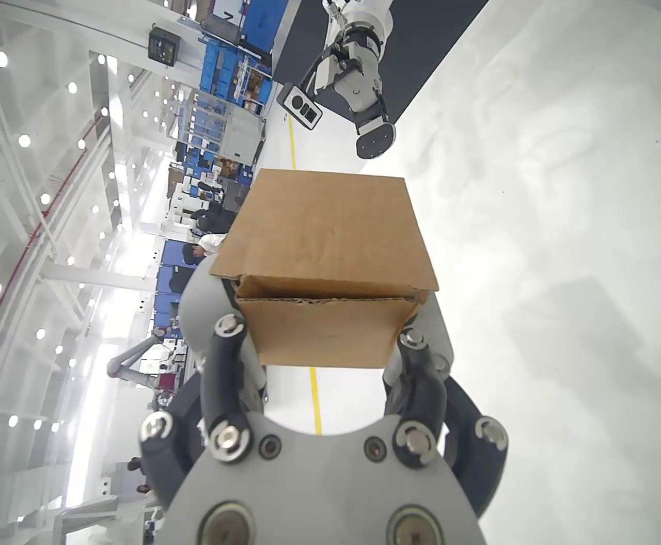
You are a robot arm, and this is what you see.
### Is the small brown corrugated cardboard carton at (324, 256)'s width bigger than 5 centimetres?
Yes

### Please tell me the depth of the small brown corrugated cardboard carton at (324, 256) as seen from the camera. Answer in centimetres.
9.6 centimetres

